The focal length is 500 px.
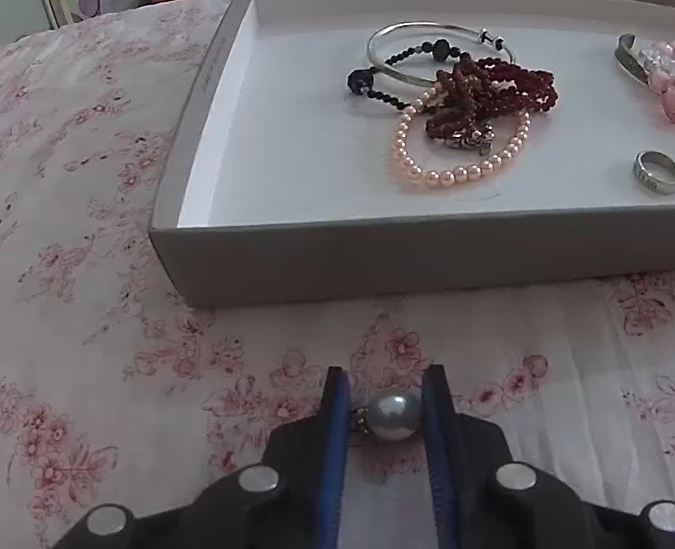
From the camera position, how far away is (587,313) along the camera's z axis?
0.137 metres

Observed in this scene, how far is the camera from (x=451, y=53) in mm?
224

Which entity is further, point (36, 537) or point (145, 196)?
point (145, 196)

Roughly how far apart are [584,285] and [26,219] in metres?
0.218

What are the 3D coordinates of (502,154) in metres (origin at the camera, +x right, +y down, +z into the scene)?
(0.061, -0.045, 0.175)

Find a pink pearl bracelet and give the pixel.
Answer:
(456, 172)

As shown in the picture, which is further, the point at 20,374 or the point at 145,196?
the point at 145,196

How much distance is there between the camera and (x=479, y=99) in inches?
7.34

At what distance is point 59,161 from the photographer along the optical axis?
208 millimetres

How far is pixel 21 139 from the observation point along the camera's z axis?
0.226m

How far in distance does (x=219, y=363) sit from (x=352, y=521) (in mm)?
58

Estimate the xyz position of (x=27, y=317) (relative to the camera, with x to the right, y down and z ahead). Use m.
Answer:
(-0.111, 0.016, 0.154)

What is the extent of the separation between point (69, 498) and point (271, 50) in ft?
0.735

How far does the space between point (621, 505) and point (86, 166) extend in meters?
0.235

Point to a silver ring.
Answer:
(659, 170)

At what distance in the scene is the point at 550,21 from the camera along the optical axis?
25.1cm

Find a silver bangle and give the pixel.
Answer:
[412, 44]

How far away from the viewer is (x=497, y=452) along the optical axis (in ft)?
0.270

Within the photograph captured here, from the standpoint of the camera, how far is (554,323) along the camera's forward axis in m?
0.136

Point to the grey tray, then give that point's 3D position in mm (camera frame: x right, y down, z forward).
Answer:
(518, 240), at (47, -9, 125)

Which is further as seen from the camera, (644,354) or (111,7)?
(111,7)
